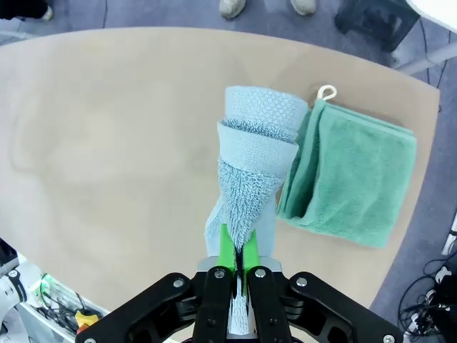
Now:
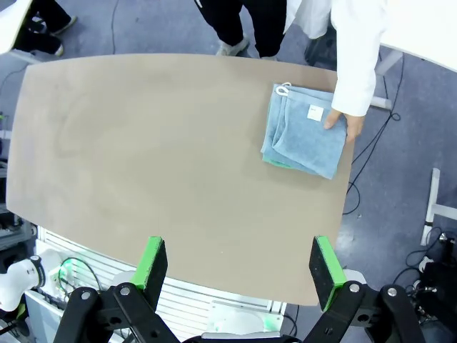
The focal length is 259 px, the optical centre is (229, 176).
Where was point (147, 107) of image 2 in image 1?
[105, 115]
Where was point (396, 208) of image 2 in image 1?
[423, 212]
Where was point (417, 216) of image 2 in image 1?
[443, 224]
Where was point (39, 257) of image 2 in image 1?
[18, 272]
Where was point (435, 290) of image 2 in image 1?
[448, 309]
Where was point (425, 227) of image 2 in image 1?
[450, 236]
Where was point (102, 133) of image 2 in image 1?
[54, 148]
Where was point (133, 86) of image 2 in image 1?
[87, 81]
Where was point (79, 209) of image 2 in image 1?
[43, 239]
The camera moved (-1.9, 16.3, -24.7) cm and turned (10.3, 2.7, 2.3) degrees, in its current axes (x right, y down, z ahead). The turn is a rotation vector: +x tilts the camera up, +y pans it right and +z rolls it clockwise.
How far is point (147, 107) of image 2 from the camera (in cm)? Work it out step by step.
In image 1: (105, 115)
Lens distortion: too large to triangulate
Depth by eye ≈ 66.1 cm
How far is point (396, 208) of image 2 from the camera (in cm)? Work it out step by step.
In image 1: (423, 212)
Lens distortion: too large to triangulate
Depth by eye ≈ 137.7 cm
